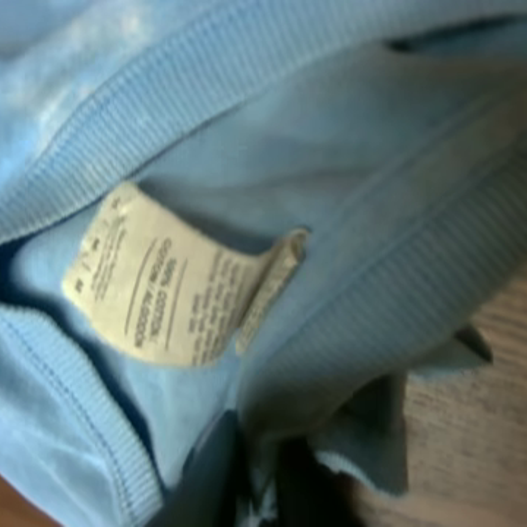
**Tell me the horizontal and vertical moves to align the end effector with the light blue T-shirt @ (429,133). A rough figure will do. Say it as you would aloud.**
Four centimetres to the right and five centimetres up.

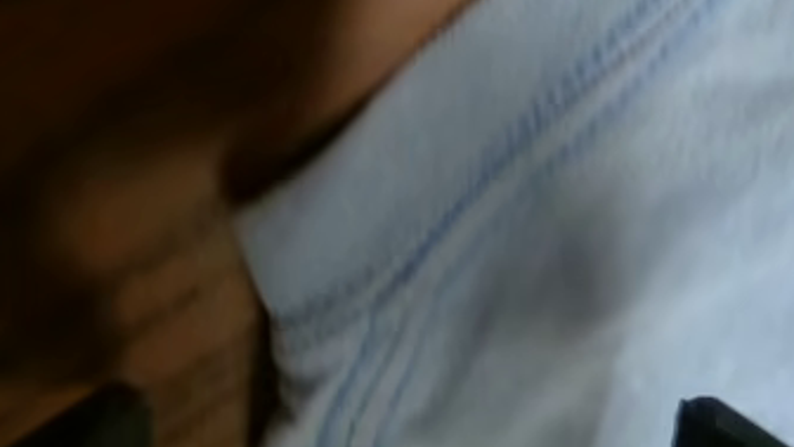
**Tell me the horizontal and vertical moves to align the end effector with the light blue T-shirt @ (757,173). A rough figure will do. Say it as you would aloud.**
Five centimetres to the right and two centimetres up.

